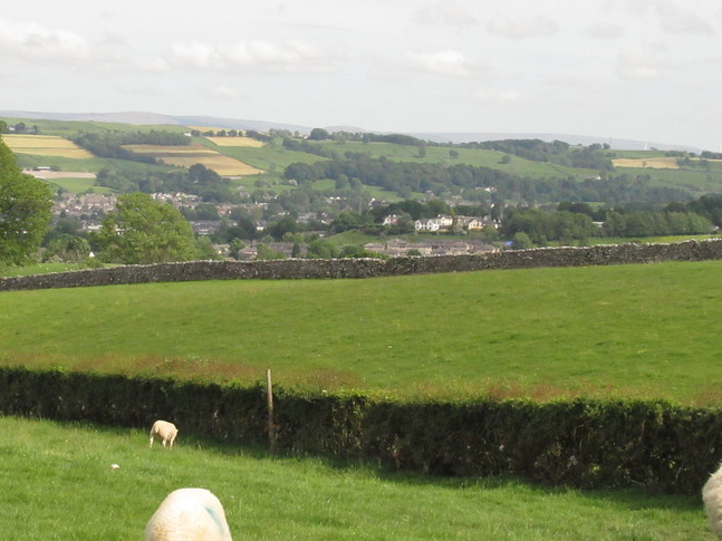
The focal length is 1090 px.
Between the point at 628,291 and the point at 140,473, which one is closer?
the point at 140,473

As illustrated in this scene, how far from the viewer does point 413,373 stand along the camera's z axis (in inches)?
1035

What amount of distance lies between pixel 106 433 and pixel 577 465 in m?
11.6

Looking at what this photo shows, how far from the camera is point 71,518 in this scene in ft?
48.7

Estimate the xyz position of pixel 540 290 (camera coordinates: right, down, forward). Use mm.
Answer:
(5734, 651, 35300)

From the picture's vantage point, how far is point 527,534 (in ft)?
50.8

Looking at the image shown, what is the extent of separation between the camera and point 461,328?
3074 cm

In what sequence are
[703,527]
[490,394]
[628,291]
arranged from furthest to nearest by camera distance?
[628,291] > [490,394] > [703,527]

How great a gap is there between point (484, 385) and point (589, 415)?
2900mm

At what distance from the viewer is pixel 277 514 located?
16074 millimetres

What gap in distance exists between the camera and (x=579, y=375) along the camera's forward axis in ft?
78.9

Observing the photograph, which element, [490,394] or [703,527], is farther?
[490,394]

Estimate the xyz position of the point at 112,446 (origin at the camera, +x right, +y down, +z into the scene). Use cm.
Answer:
(-528, 374, 2283)

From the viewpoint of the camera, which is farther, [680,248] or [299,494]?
[680,248]

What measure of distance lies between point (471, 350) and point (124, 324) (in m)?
15.1

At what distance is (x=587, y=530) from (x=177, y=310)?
25.6 metres

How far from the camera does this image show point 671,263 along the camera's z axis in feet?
129

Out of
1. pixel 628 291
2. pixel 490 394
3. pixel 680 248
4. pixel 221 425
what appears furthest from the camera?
pixel 680 248

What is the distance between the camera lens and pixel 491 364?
86.1ft

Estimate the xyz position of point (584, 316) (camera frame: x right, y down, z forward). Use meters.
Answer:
(6.10, 1.26, 30.26)

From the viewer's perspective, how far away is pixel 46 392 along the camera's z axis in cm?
2804

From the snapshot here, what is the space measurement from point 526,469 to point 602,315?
36.0 ft

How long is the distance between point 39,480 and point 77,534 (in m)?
4.06
